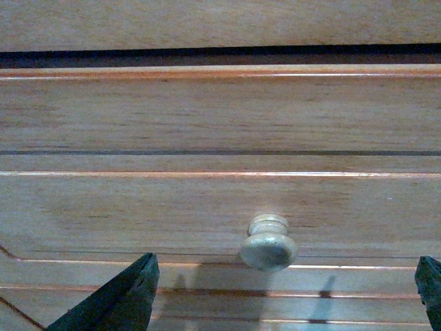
1. How far in front of the end effector tip, along its axis, is the drawer near (258,204)? (Unit: inches) A rough figure will do. Answer in JSON.
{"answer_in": 1}
